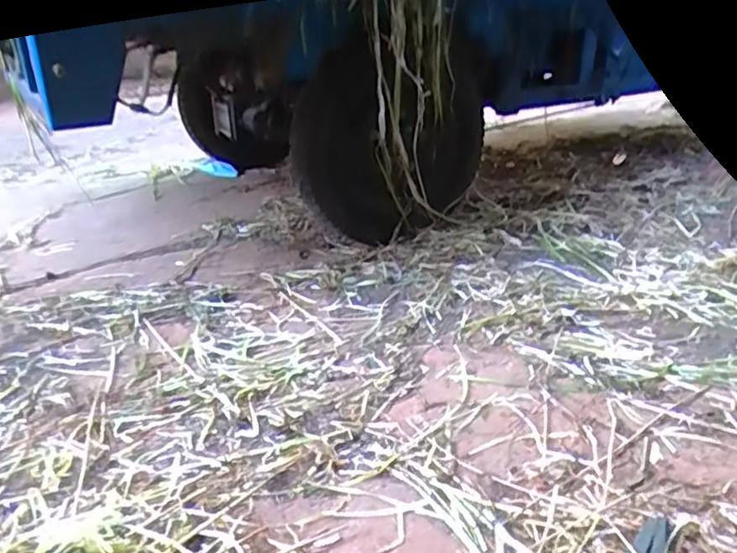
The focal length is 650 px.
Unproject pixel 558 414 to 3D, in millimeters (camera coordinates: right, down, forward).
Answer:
(290, 209, 995)

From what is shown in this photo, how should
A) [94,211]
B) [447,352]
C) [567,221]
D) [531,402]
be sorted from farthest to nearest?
[94,211]
[567,221]
[447,352]
[531,402]

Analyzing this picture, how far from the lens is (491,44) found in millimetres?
1624

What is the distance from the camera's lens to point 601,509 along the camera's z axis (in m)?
0.80

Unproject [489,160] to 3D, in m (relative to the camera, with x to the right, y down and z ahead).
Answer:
(0.456, -0.436, 2.460)

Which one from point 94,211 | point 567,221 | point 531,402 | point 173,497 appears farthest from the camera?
point 94,211

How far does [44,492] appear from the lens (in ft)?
2.86

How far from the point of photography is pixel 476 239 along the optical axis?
162.5 cm

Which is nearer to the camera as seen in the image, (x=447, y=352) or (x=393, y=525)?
(x=393, y=525)

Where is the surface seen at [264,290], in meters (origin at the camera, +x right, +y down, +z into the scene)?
(-0.232, 0.031, 1.454)

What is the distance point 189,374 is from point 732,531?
83.5 centimetres

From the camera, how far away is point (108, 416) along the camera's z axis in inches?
40.56

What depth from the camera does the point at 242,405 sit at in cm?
104.0

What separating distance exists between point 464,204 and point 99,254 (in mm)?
1012

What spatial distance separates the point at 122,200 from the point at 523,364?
5.389 feet

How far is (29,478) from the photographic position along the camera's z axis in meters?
0.91

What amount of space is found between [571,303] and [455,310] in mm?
228

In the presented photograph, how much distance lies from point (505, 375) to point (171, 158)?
179.7cm

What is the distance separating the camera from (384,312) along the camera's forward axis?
1.33 metres

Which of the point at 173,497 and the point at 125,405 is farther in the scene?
the point at 125,405

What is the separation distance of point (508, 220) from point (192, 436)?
107.4 cm

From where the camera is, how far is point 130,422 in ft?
3.35

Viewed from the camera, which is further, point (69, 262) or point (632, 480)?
point (69, 262)
